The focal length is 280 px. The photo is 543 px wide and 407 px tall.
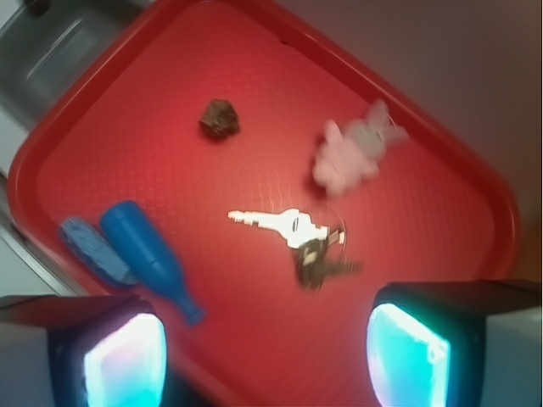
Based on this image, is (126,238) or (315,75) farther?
(315,75)

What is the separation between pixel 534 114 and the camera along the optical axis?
27.8cm

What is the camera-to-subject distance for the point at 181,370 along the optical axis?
0.217m

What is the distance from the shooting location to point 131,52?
10.24 inches

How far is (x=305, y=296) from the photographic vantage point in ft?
0.795

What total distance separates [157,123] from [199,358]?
0.210 metres

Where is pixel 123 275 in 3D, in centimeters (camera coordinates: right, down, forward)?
(-10.4, 5.3, 21.2)

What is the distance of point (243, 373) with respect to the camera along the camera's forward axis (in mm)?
231

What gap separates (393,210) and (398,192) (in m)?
0.019

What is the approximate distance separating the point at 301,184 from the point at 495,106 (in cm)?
23.5

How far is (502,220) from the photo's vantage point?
25.7 cm

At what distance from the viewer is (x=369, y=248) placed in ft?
0.824

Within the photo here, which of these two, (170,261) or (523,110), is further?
(523,110)

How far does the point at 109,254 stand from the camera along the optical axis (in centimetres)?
21.4

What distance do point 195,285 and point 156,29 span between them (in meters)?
0.250

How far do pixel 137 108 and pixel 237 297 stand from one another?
197mm

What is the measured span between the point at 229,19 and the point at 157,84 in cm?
10.0

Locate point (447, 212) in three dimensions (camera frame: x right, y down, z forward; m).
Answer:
(0.183, 0.005, 0.261)

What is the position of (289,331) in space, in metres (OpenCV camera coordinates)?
(0.027, 0.107, 0.237)

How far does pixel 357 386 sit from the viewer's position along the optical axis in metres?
0.235
